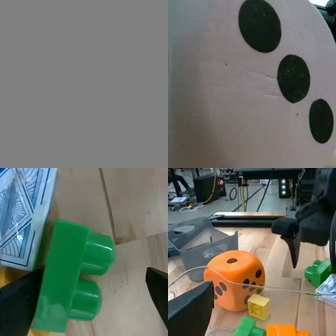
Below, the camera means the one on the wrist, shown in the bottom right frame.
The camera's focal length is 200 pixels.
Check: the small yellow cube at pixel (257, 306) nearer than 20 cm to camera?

Nope

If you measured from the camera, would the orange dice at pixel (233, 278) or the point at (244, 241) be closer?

The orange dice at pixel (233, 278)

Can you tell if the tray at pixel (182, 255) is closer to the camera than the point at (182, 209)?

Yep

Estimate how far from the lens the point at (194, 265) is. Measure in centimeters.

41.7 cm

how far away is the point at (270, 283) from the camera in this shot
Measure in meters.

0.397 m

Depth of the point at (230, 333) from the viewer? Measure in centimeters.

29.6 cm

